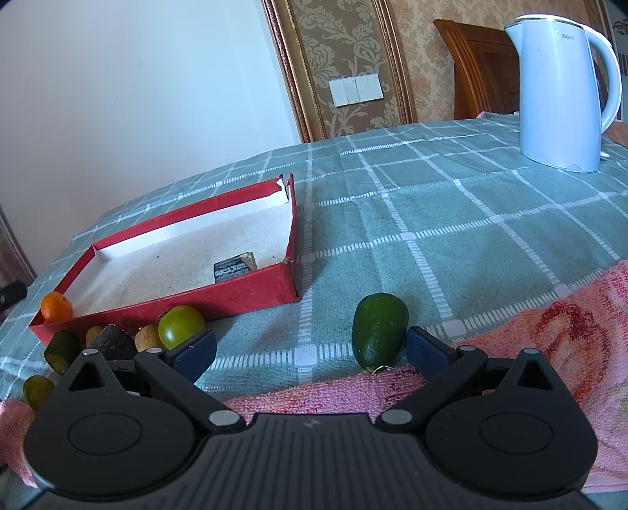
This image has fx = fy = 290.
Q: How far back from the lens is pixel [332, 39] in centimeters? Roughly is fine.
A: Around 70 cm.
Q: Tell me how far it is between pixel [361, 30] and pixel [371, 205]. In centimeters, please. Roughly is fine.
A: Around 79 cm.
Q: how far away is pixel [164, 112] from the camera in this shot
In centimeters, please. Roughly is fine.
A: Around 76 cm.
